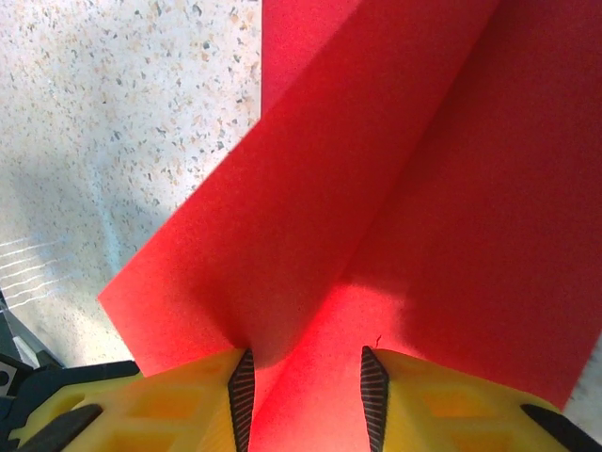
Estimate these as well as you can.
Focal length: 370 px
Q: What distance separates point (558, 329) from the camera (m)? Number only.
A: 0.077
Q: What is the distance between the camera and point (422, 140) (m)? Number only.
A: 0.084
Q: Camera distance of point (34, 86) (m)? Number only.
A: 0.223
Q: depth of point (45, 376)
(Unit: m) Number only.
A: 0.128
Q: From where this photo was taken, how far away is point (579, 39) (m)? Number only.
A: 0.062
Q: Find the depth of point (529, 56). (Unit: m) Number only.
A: 0.067
